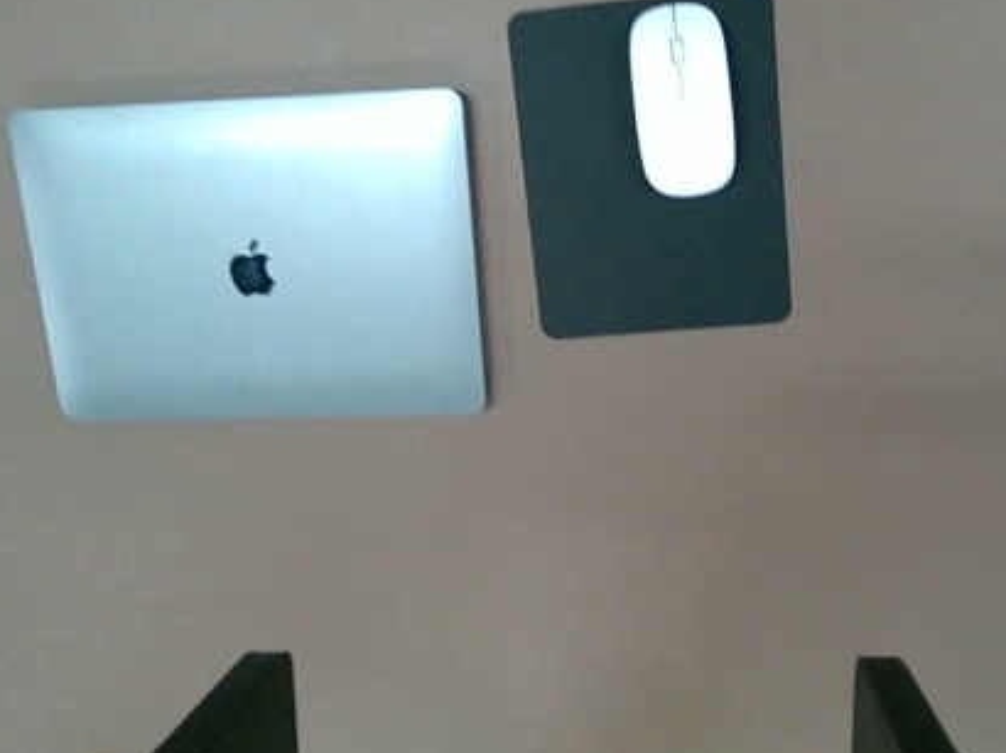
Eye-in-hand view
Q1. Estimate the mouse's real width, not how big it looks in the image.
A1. about 60 mm

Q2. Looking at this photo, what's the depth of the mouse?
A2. about 578 mm

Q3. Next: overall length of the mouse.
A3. about 117 mm

